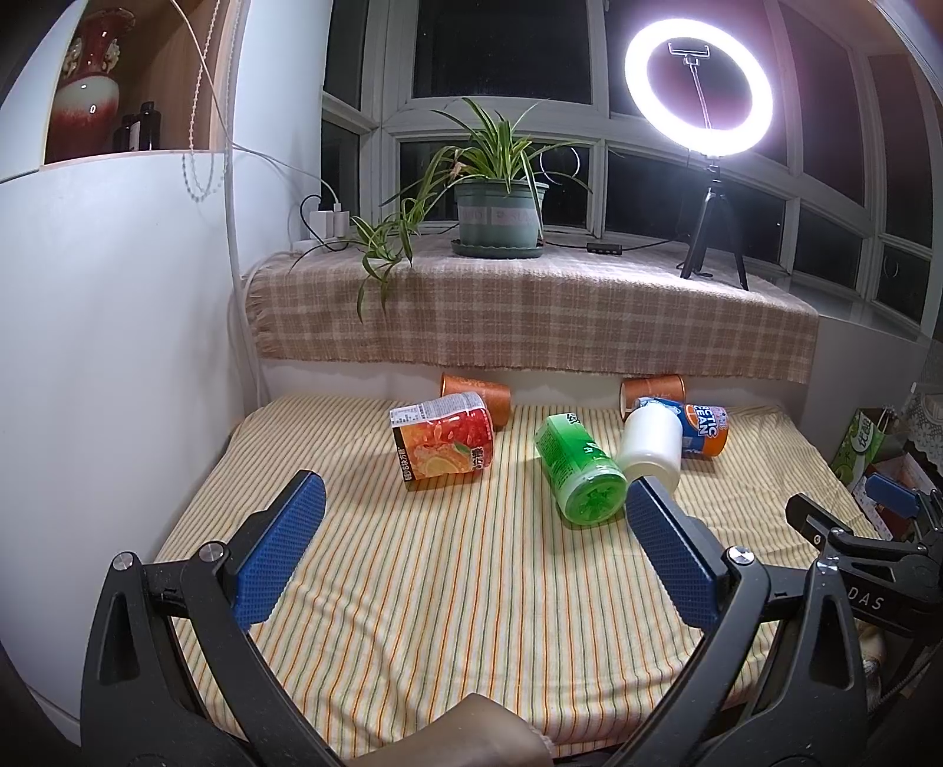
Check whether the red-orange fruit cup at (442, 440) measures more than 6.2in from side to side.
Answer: nope
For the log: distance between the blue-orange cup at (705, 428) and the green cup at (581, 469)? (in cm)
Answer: 20.2cm
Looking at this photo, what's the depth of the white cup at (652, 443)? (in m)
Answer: 0.327m
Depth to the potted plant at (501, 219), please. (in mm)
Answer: 499mm
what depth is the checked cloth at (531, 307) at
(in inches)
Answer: 17.8in
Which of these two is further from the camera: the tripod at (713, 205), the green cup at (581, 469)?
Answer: the tripod
